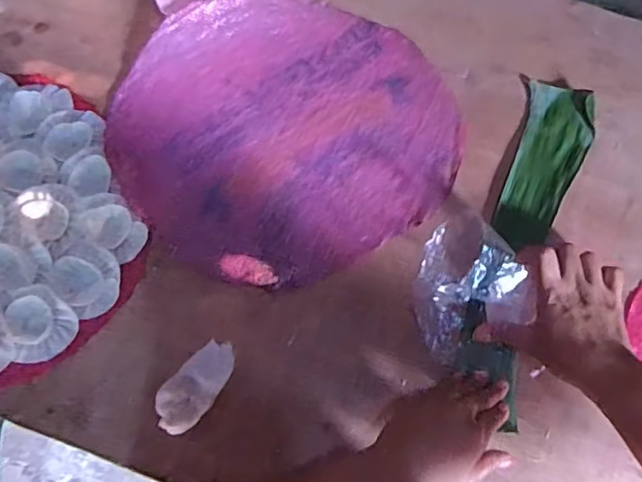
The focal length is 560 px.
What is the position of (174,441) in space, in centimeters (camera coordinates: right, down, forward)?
(-13.0, 18.0, 51.6)

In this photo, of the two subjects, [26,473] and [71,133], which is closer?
[71,133]

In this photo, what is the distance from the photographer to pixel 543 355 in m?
0.485

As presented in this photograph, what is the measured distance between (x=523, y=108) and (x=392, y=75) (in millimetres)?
148

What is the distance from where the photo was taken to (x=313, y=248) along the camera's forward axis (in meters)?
0.566

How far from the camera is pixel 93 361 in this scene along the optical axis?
0.539 metres

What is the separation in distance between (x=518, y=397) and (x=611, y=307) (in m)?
0.117

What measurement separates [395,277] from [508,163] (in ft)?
0.577

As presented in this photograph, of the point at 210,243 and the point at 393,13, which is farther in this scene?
the point at 393,13

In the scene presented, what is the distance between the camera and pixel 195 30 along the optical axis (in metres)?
0.622

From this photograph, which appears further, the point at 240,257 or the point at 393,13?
the point at 393,13

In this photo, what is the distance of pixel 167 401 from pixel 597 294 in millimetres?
390

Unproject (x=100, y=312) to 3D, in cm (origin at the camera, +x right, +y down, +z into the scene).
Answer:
(-20.9, 6.8, 55.1)

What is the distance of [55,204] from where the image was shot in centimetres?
57.3

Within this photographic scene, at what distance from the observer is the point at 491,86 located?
60.9 cm

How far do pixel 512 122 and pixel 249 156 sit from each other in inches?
11.20

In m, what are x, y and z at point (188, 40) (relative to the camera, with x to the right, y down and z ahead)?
(-0.143, -0.218, 0.623)

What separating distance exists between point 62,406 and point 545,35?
635mm

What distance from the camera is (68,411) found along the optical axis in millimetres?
528

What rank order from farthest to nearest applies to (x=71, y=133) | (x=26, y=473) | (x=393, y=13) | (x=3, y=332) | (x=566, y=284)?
(x=26, y=473)
(x=393, y=13)
(x=71, y=133)
(x=3, y=332)
(x=566, y=284)

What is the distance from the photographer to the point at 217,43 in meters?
0.630

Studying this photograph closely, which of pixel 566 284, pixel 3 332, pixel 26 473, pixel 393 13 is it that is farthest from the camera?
pixel 26 473

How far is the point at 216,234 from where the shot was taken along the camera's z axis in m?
0.571
